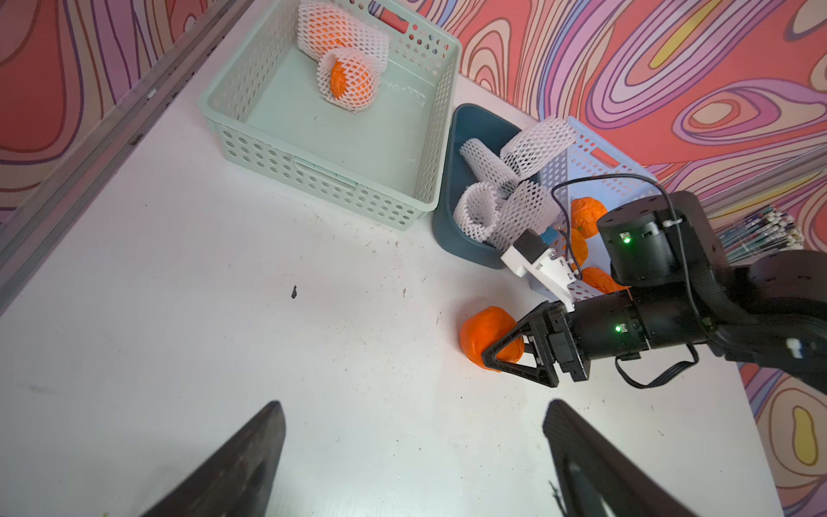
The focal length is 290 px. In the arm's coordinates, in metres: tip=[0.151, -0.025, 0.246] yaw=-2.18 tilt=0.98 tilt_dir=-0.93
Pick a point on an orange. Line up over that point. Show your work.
Orange: pixel (489, 324)
Going straight down, the gripper lands at: (315, 406)
Offset right in the image ≈ 0.181 m
Offset up in the image ≈ 0.081 m
Image right, in the arm's axes = (cos(yaw), sin(yaw)) = (cos(-2.18), sin(-2.18)) = (-0.572, -0.820)
Image up, in the arm's axes = (-sin(yaw), cos(yaw)) = (0.820, -0.572)
Move = offset right × image right + offset up × image up = 0.181 × (-0.572, -0.820) + 0.081 × (0.820, -0.572) = (-0.037, -0.195) m
Target = tip + move = (0.151, -0.025) + (-0.037, -0.195) = (0.114, -0.220) m
Distance to move = √((-0.037)² + (-0.195)²) = 0.198 m
Lined up to begin with (within 0.02 m)? 0.198 ≥ 0.02, so no
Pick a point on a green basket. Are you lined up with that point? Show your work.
Green basket: pixel (366, 158)
Going straight down, the gripper lands at: (315, 406)
Offset right in the image ≈ 0.029 m
Offset up in the image ≈ 0.303 m
Image right, in the arm's axes = (cos(yaw), sin(yaw)) = (cos(-2.18), sin(-2.18)) = (-0.572, -0.820)
Image up, in the arm's axes = (-sin(yaw), cos(yaw)) = (0.820, -0.572)
Move = offset right × image right + offset up × image up = 0.029 × (-0.572, -0.820) + 0.303 × (0.820, -0.572) = (0.232, -0.197) m
Target = tip + move = (0.151, -0.025) + (0.232, -0.197) = (0.383, -0.222) m
Distance to move = √(0.232² + (-0.197)²) = 0.304 m
Lined up (within 0.02 m)? 0.304 ≥ 0.02, so no
